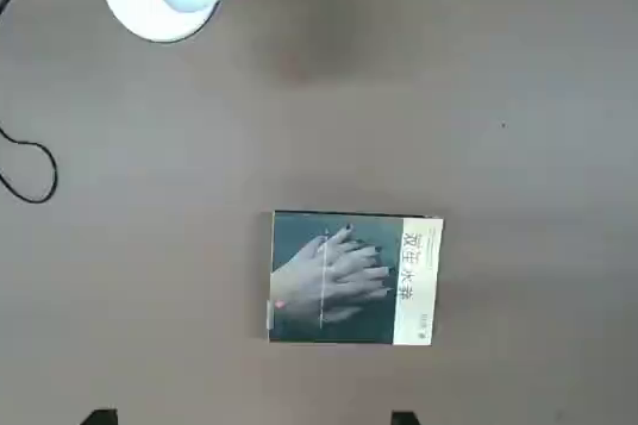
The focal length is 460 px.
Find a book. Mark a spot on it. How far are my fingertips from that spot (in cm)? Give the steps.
Where the fingertips would meet: pixel (257, 418), depth ≈ 15.6 cm
Book: pixel (356, 277), depth ≈ 57.7 cm
Ahead = object depth - fingertip depth = 57.7 - 15.6 = 42.1 cm
Right of the fingertips ≈ 10.1 cm
Down from the fingertips ≈ -3.9 cm
Total distance = √(ahead² + right² + down²) = √(42.1² + 10.1² + (-3.9)²) = 43.5 cm
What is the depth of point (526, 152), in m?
0.563
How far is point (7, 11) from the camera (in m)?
0.556
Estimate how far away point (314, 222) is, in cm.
55.9
